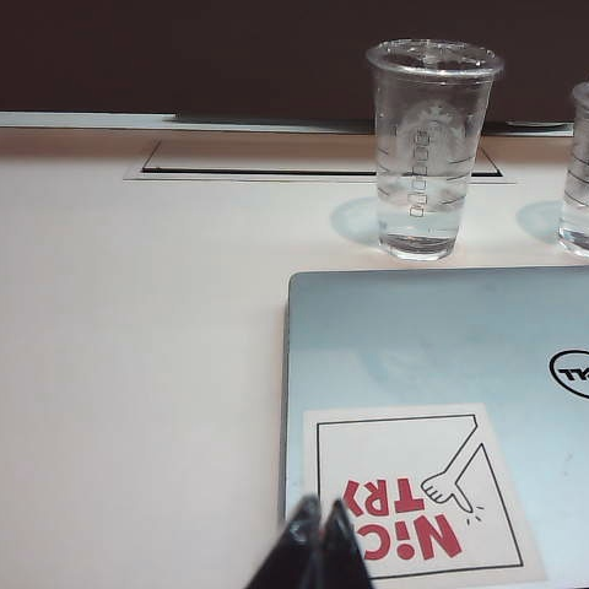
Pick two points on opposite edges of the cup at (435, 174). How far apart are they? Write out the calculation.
True span ≈ 15.9 cm
Edges: (435, 41), (435, 259)
Span in the image = 259 − 41 = 218 px
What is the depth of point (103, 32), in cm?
59.6
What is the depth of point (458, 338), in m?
0.329
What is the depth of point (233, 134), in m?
0.685
